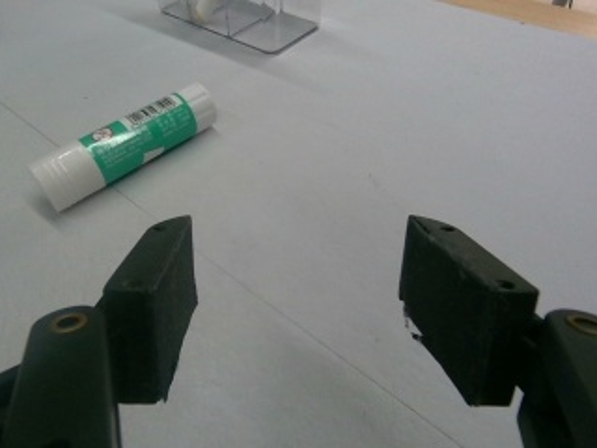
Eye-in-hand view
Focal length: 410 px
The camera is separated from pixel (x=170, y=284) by 78 mm.
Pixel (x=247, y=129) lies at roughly 229 mm from the camera.
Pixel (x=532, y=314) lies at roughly 73 mm from the camera.
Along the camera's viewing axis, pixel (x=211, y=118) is 217 mm out.
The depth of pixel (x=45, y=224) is 181 mm.
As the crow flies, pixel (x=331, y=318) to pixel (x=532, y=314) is 91 mm.
